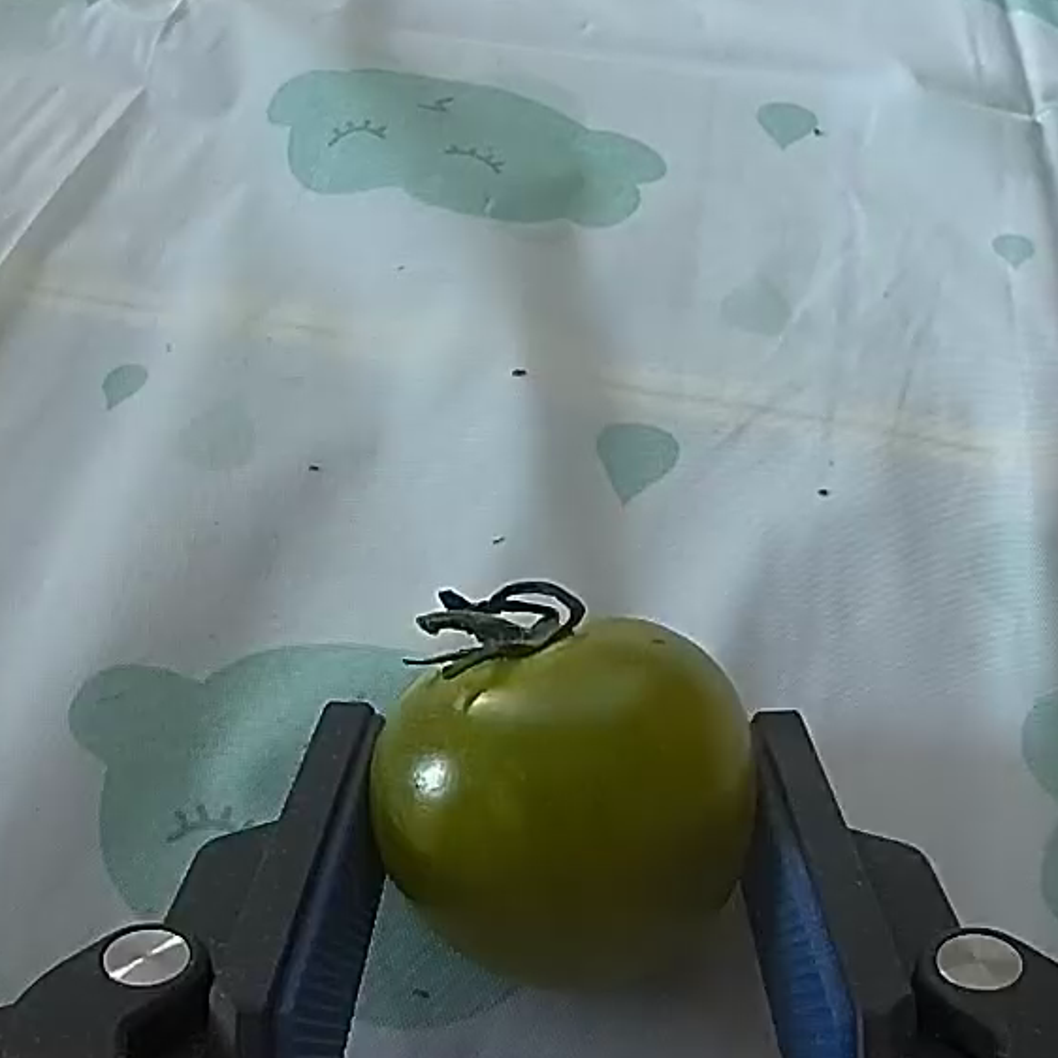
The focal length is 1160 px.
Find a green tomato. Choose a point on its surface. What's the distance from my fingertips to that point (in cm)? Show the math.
Where the fingertips would meet: at (567, 759), depth ≈ 12.9 cm
Green tomato: at (556, 791), depth ≈ 9.6 cm
Forward = object depth − fingertip depth = 9.6 − 12.9 = -3.3 cm
Right of the fingertips ≈ -0.1 cm
Down from the fingertips ≈ -0.6 cm
Distance = √(forward² + right² + down²) = √((-3.3)² + (-0.1)² + (-0.6)²) = 3.4 cm
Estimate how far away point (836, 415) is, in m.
0.165
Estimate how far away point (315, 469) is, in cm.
15.6
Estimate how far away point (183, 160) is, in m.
0.200
